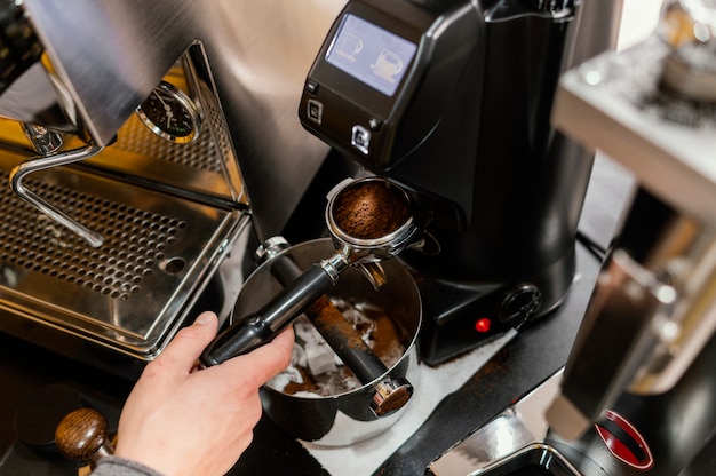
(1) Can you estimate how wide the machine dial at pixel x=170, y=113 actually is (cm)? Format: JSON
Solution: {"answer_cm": 5.3}
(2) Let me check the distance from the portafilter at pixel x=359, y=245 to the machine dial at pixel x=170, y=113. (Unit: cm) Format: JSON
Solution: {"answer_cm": 20.7}
